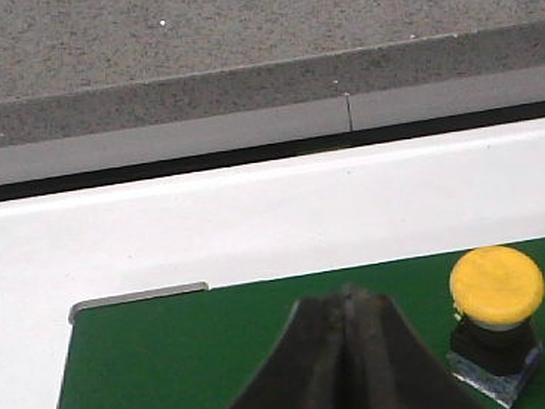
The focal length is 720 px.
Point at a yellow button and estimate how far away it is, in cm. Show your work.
Pixel: (496, 285)
Endpoints: (450, 285), (544, 285)
Apparent size = 544 − 450 = 94 px
Physical size ≈ 3.6 cm
Depth = focal length × physical size / apparent size = 720 × 3.6 / 94 = 27.6 cm
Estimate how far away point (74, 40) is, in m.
0.55
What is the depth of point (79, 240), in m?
0.54
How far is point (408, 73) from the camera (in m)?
0.52
